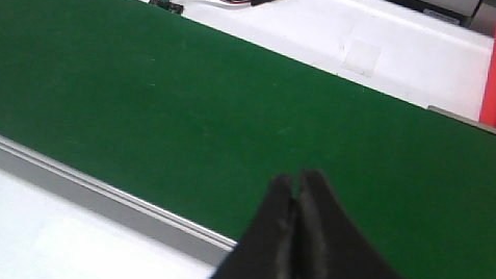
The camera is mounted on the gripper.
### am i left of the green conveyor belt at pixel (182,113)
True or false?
false

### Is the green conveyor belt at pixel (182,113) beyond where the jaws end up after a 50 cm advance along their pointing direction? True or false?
false

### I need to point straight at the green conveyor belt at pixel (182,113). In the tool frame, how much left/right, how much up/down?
8.4 cm left / 8.4 cm down

